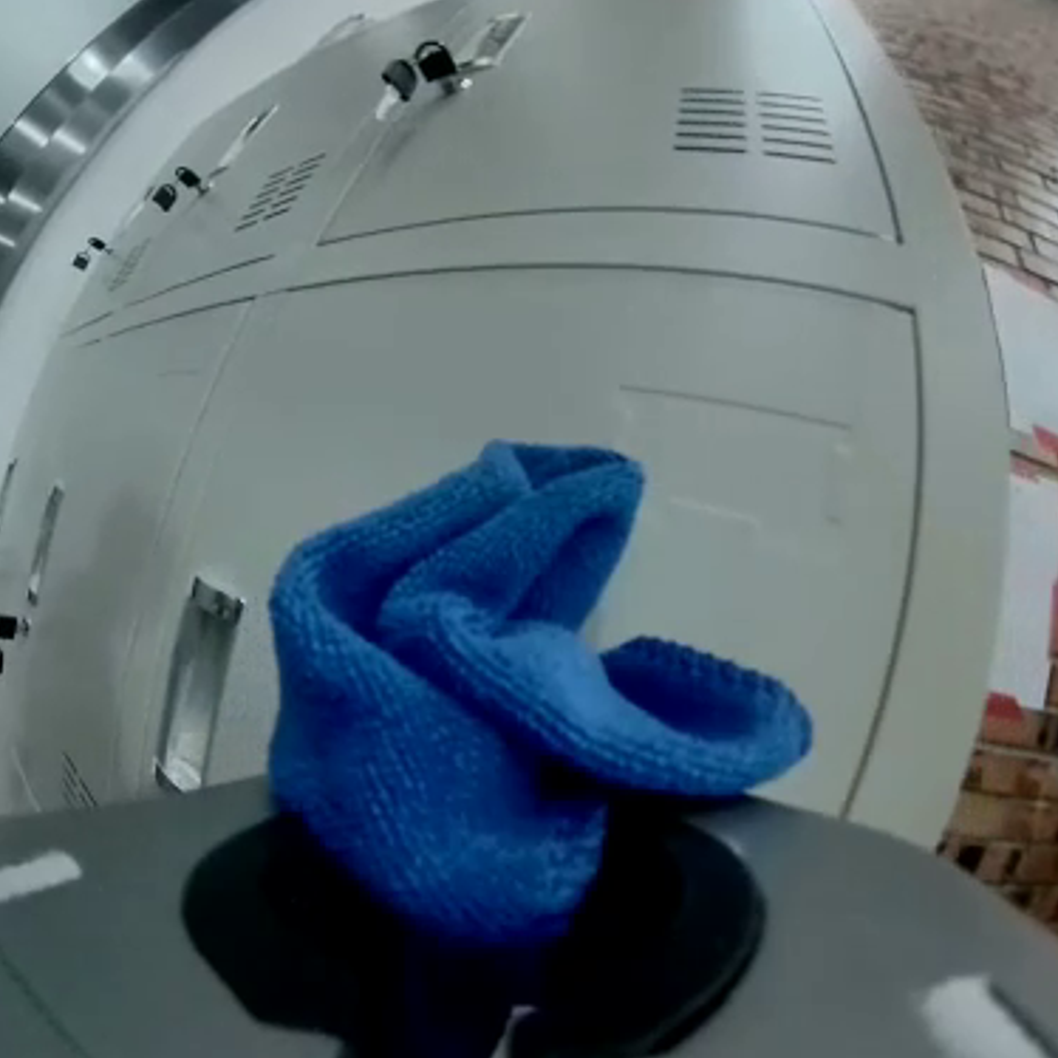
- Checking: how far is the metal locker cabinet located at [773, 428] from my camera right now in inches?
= 4.0
